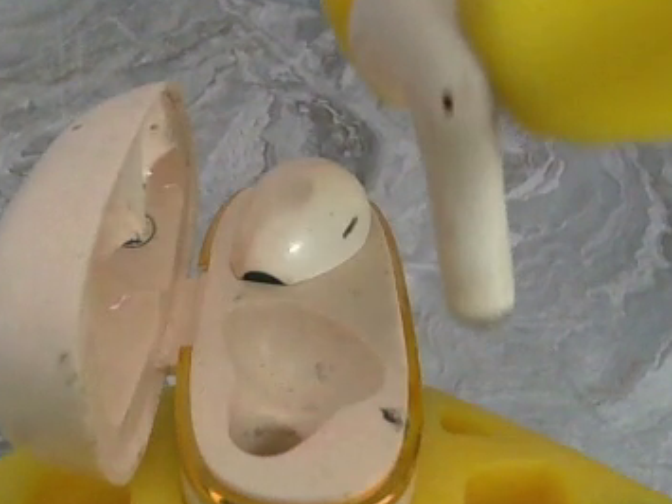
Is the earbud located at (305, 222) too wide to fit between the fingers when they open to 1.3 inches?
[A] Yes
[B] No
Answer:
B
Toward which side of the frame must the lid located at (88, 252) be moved to get to the peach charging case located at (284, 345)? Pick left or right.
[A] right
[B] left
Answer:
A
To bring the earbud located at (305, 222) to the lid located at (88, 252), should the robot move it toward the left or the right side of the image?
[A] left
[B] right
Answer:
A
